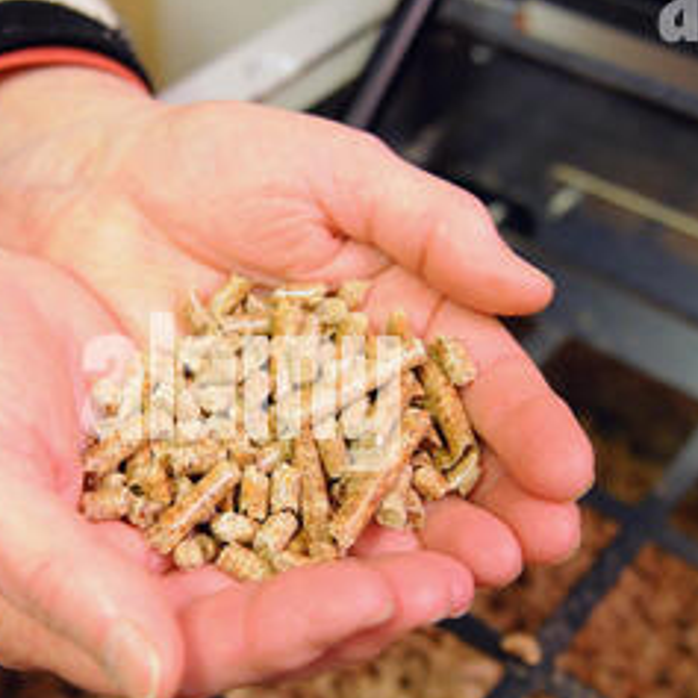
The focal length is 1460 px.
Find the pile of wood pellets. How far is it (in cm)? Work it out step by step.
Pixel: (281, 431)
Edge pixels: (83, 466), (475, 375)
Apparent size = √((475 - 83)² + (466 - 375)²) = 402 px
True size ≈ 11.0 cm
Depth = focal length · true size / apparent size = 1460 · 11.0 / 402 = 40.0 cm
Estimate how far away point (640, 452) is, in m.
0.575
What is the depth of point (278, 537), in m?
0.379
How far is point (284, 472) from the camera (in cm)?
39.6
